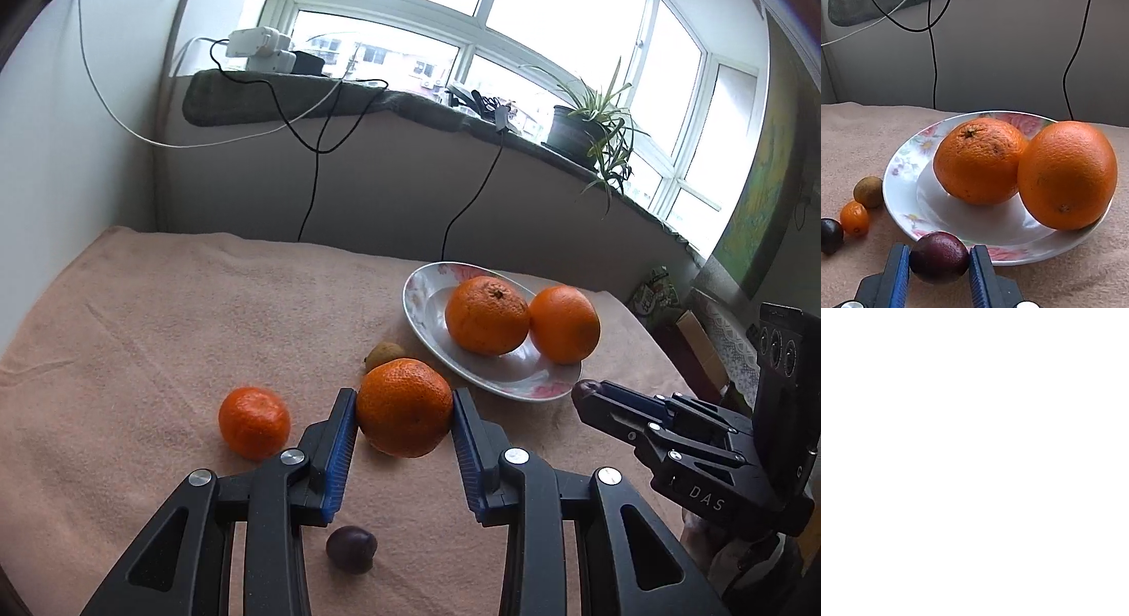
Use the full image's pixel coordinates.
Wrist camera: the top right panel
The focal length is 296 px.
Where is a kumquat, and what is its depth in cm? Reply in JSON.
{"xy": [855, 219], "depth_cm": 22.1}
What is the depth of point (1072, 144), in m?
0.151
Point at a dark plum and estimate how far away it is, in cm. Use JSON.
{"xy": [939, 264], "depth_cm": 11.4}
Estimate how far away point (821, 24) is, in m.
0.534
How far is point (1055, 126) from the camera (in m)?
0.170
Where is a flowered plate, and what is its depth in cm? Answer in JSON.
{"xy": [905, 173], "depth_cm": 24.4}
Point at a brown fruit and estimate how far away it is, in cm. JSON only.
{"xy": [869, 192], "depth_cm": 24.0}
